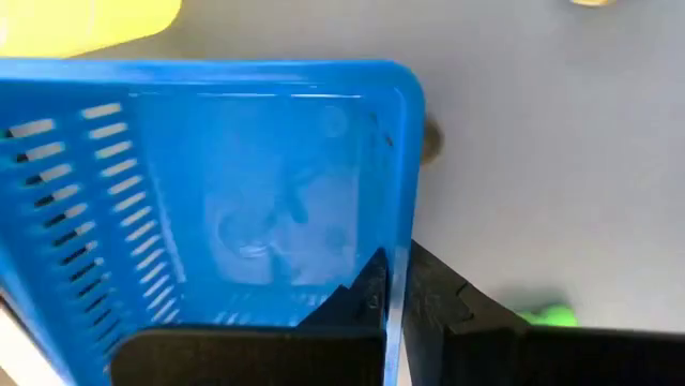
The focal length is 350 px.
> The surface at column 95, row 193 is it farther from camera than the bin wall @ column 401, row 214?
Yes
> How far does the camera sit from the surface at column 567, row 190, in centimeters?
That's 12.2 centimeters.
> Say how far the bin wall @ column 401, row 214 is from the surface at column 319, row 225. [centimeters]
They're about 8.3 centimeters apart.
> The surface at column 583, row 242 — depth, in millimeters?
128 millimeters or so.
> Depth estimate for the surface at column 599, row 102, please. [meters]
It's roughly 0.108 meters from the lens.
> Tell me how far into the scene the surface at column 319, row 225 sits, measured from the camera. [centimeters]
15.4 centimeters or so.
